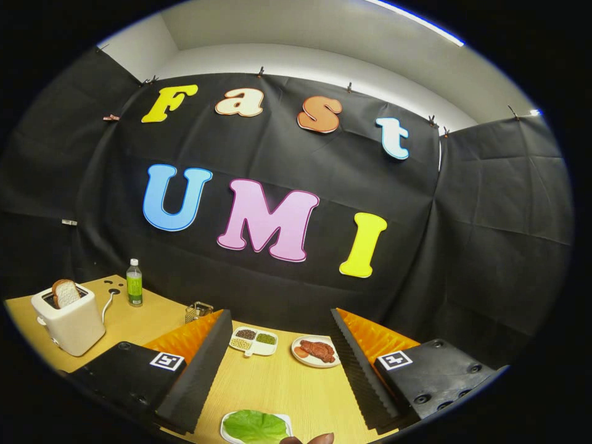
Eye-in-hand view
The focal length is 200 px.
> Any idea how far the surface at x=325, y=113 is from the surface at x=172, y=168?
28.6 in
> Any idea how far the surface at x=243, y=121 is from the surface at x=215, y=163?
9.9 in
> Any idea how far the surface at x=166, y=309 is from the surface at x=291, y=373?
20.8 in
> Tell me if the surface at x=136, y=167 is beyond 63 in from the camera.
No
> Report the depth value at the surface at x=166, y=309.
23.0 in
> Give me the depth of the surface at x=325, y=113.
30.8 in
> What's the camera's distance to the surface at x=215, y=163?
29.4 in
